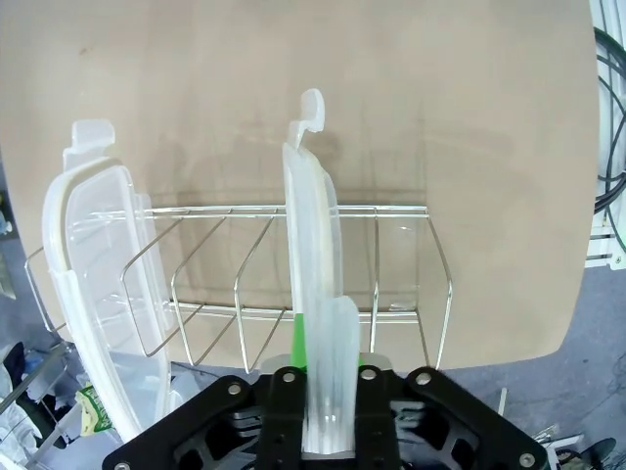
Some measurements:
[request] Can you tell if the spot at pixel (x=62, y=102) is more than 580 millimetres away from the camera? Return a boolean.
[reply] False
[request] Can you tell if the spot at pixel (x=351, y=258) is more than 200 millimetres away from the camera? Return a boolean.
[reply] True
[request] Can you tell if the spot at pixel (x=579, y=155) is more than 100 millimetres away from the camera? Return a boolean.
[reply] True
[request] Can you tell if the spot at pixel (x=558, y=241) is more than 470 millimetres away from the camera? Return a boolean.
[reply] False
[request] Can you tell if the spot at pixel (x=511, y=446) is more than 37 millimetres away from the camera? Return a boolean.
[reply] True
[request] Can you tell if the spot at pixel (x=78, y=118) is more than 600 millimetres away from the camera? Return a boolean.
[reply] False
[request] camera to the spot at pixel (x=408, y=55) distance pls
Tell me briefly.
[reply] Roughly 211 millimetres from the viewpoint.
